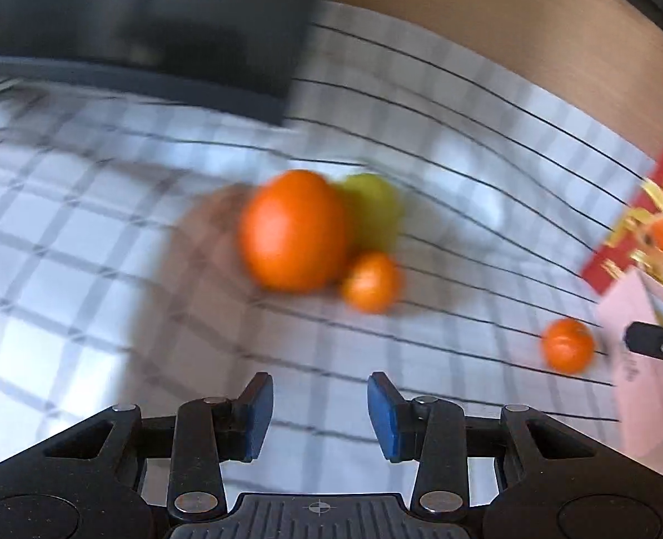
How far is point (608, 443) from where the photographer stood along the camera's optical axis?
10.18 inches

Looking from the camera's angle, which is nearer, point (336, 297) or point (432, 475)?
point (432, 475)

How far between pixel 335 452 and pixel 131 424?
14.7cm

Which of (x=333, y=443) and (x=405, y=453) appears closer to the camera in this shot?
(x=405, y=453)

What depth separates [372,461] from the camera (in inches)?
8.11

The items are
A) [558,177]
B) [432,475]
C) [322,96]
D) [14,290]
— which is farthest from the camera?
[558,177]

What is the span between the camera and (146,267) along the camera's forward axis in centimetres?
20.0

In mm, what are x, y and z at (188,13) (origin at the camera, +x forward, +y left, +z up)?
(208, 85, 156)

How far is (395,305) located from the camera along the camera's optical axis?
298 mm

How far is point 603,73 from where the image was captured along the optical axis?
32.6 centimetres

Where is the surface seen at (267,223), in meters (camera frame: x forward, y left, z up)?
(0.237, 0.037, 0.027)

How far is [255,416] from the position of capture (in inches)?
4.07

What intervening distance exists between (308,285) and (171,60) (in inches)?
6.59

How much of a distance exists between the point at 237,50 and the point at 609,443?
39.1 centimetres

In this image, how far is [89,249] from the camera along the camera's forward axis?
0.195 metres

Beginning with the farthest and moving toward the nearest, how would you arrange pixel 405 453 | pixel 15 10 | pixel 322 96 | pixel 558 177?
pixel 558 177 > pixel 322 96 > pixel 15 10 > pixel 405 453

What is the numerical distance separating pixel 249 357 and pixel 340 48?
0.274 meters

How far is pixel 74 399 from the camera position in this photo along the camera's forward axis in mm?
153

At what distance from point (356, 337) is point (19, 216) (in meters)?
0.223

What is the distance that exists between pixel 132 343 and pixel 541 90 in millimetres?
405

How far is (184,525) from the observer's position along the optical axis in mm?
52

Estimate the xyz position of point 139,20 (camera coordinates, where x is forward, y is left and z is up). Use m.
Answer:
(0.209, 0.119, 0.158)

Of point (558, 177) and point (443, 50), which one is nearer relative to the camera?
point (443, 50)
